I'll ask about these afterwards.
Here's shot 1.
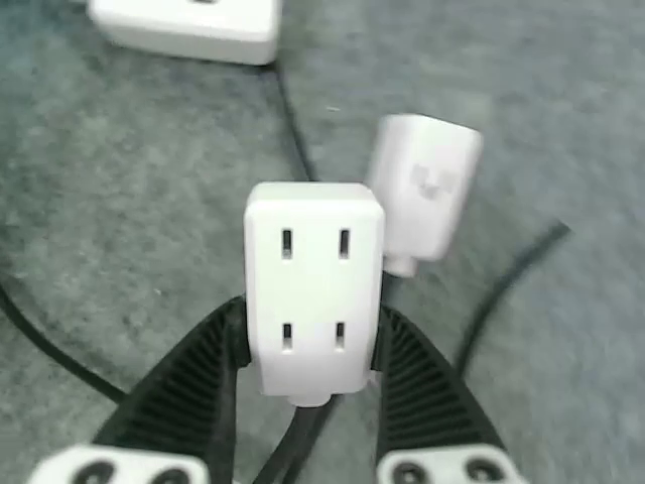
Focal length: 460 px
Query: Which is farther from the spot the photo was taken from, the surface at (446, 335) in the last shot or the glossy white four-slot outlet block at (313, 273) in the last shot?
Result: the surface at (446, 335) in the last shot
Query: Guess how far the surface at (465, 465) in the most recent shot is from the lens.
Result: 76 millimetres
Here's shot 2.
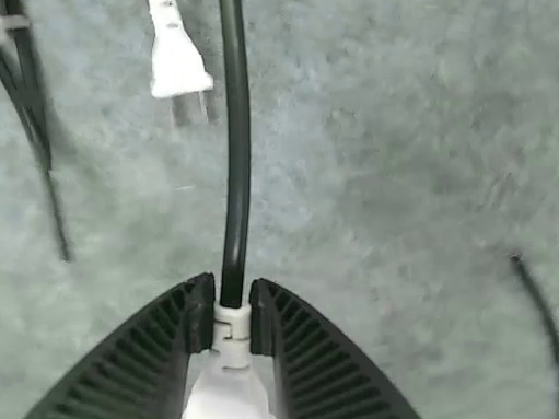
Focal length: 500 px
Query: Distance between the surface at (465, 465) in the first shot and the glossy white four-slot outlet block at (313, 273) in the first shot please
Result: 51 millimetres
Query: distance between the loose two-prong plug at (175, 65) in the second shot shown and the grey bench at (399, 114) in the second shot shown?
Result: 99 millimetres
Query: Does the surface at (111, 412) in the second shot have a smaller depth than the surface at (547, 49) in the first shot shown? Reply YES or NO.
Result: YES
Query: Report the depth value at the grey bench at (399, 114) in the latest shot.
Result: 222 millimetres
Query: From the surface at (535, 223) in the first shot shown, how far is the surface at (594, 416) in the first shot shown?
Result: 113 millimetres
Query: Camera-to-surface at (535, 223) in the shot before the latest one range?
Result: 215 millimetres
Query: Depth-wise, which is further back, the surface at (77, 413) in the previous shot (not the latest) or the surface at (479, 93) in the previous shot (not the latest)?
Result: the surface at (479, 93) in the previous shot (not the latest)
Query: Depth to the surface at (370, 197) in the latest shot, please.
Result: 228 millimetres
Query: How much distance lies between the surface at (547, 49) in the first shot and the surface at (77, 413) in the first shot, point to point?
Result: 245 millimetres
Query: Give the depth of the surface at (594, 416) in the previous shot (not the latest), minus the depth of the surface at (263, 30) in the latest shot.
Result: 36 millimetres
